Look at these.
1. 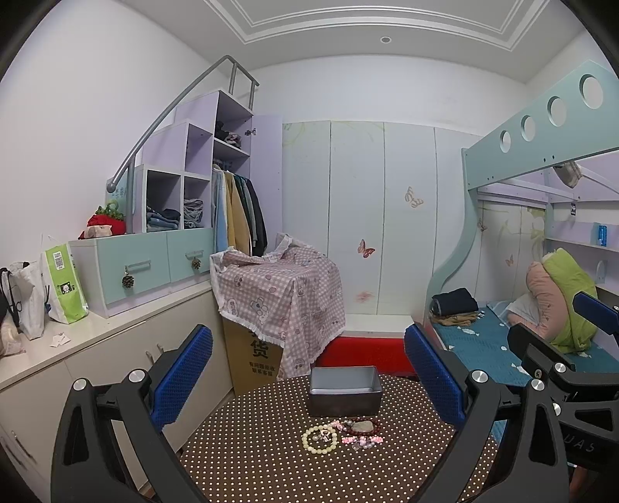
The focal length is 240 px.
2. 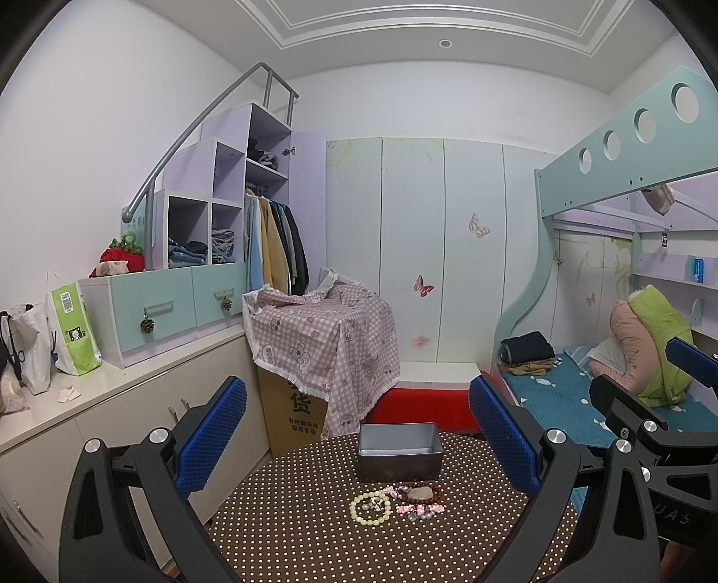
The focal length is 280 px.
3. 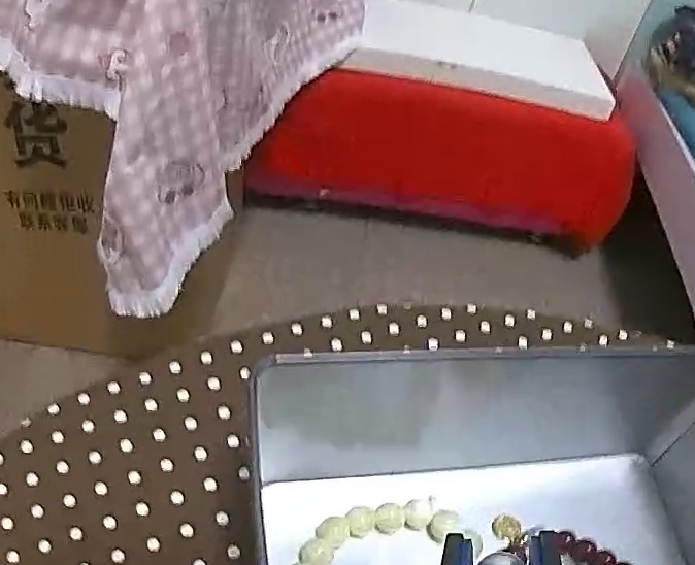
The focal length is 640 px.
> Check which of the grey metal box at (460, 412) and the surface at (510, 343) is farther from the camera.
surface at (510, 343)
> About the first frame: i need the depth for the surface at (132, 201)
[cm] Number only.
76.7
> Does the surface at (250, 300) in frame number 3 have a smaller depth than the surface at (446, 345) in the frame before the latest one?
yes
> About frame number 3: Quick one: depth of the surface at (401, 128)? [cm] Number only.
117.2
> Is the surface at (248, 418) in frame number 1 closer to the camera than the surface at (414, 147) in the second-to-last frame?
yes
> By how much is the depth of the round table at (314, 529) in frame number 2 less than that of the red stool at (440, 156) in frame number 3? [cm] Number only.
91.2
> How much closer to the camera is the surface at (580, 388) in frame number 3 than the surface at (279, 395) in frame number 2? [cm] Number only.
103.4
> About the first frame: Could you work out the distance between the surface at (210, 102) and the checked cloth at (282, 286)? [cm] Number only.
124.0
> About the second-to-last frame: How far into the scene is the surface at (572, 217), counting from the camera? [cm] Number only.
134.4
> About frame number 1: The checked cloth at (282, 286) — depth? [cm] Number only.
106.1
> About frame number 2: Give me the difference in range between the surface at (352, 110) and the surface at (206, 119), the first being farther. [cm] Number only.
41.5
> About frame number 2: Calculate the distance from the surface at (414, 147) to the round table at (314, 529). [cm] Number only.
189.6
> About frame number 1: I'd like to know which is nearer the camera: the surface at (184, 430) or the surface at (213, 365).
surface at (184, 430)
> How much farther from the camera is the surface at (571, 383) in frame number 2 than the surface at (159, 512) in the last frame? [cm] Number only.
96.4
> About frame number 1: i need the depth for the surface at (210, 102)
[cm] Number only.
118.6
